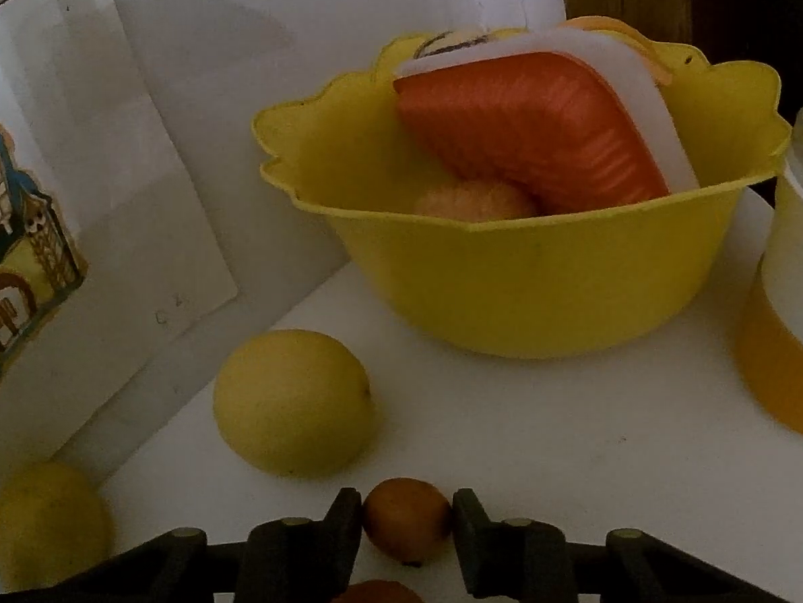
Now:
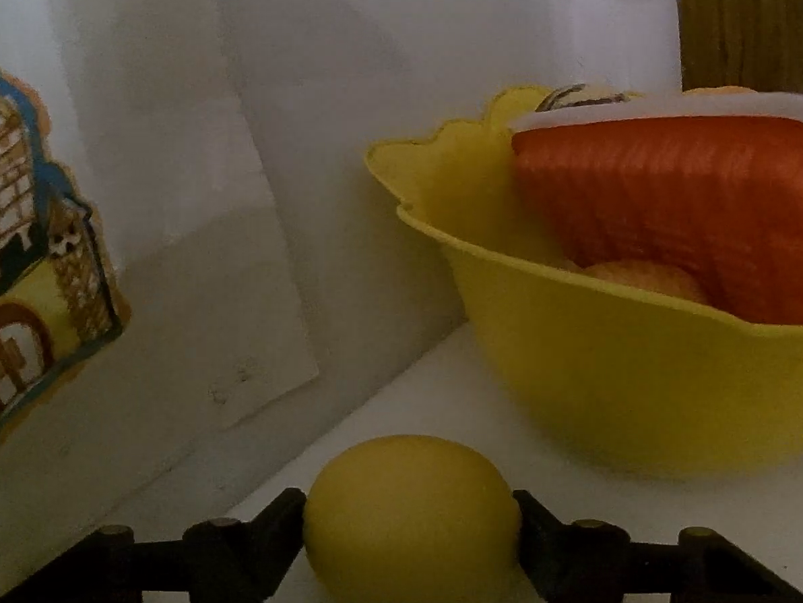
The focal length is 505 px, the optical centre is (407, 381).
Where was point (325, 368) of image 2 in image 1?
[248, 291]
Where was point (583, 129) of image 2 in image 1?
[434, 75]
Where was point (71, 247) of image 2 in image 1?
[40, 226]
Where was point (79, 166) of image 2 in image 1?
[39, 169]
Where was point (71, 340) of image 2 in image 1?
[47, 291]
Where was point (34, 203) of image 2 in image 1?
[10, 201]
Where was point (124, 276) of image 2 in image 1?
[81, 240]
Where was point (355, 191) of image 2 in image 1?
[257, 148]
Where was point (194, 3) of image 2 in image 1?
[107, 30]
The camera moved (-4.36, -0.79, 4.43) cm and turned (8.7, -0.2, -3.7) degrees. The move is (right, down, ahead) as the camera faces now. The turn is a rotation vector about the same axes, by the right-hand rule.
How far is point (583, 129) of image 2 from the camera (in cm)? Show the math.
In image 1: (434, 75)
Lens distortion: too large to triangulate
Depth by eye ≈ 15.7 cm
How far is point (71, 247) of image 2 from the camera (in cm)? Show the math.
In image 1: (40, 226)
Lens distortion: too large to triangulate
Depth by eye ≈ 11.3 cm
